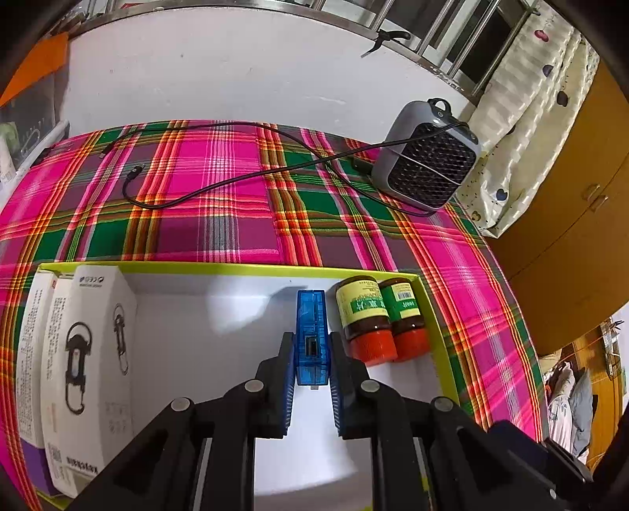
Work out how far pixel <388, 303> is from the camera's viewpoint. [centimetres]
I'd say 15.8 cm.
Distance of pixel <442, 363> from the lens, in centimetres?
Estimated at 14.5 cm.
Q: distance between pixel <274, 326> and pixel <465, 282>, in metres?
About 0.235 m apart.
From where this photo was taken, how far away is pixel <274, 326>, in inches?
Maybe 5.9 in.
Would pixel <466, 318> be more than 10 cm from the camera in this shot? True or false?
True
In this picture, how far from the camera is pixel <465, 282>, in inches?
Around 9.9 in.
